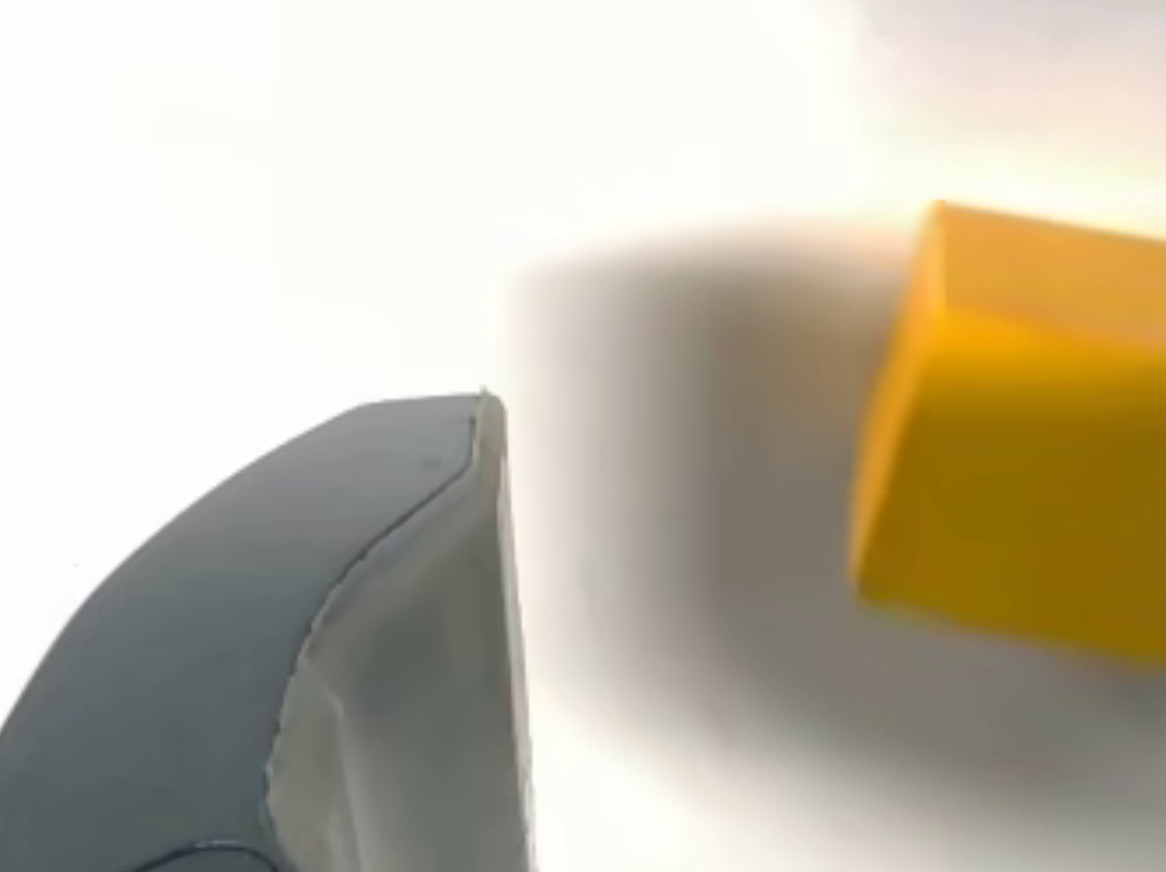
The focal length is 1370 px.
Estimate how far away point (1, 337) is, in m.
0.23
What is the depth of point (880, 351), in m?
0.20
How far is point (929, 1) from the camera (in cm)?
16.9
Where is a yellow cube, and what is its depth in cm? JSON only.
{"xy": [1094, 393], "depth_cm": 15.0}
